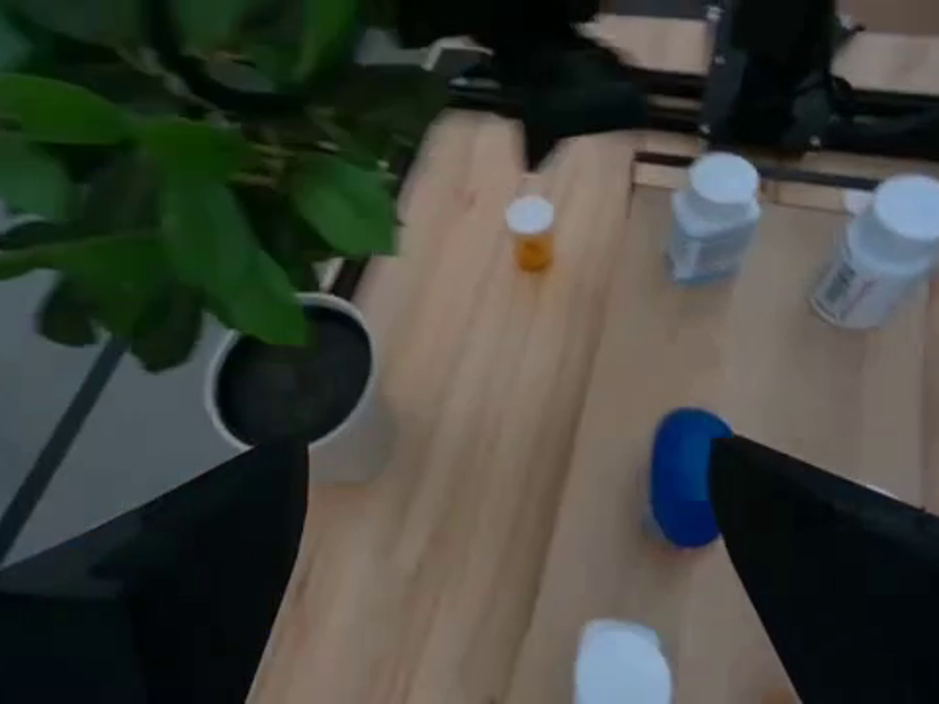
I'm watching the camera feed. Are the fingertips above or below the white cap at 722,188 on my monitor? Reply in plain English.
The fingertips appear below the white cap at 722,188 in the camera image.
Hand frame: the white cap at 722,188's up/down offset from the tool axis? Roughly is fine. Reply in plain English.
In the end effector frame, the vertical misalignment between the approach axis and the white cap at 722,188 is 2 cm up.
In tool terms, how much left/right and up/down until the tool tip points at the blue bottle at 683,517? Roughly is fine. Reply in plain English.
To line the gripper up with the blue bottle at 683,517, it should move 9 cm right and 11 cm down.
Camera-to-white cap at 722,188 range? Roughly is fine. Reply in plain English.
The white cap at 722,188 has a depth from the camera of 37 cm.
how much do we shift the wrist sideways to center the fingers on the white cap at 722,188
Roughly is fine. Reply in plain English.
To be in line with the white cap at 722,188, the fingertips should slide 14 cm right.
